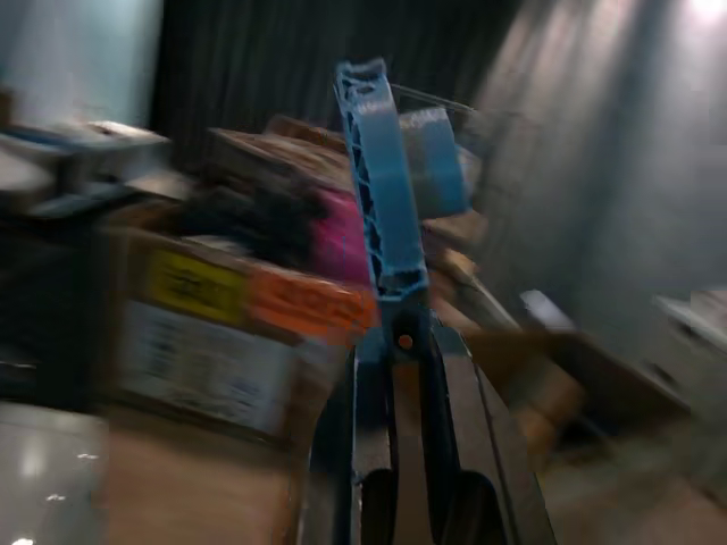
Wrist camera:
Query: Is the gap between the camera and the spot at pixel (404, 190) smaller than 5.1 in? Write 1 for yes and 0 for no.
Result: 1
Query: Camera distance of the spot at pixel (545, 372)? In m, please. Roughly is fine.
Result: Around 0.35 m.
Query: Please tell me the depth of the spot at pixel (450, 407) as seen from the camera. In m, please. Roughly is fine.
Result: Roughly 0.08 m.
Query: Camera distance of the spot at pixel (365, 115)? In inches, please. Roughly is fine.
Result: Roughly 4 in.
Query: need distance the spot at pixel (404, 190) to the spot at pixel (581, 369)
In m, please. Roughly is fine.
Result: Roughly 0.32 m in a straight line.
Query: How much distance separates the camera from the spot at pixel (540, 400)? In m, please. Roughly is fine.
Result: I'd estimate 0.34 m.
